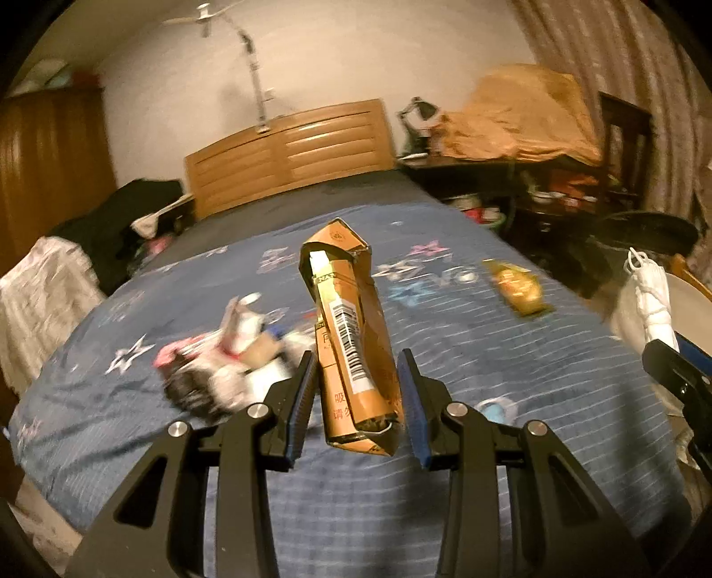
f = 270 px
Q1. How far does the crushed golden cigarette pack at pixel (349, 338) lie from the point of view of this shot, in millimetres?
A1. The depth is 91 mm.

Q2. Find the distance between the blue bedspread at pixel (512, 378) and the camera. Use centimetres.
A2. That's 22.1 cm.

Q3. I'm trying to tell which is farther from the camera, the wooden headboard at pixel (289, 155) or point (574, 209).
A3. Farther: the wooden headboard at pixel (289, 155)

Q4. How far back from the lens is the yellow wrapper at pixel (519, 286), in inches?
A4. It's roughly 11.9 in from the lens.

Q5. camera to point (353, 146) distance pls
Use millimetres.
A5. That's 1655 mm.

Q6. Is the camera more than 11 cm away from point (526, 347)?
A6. Yes

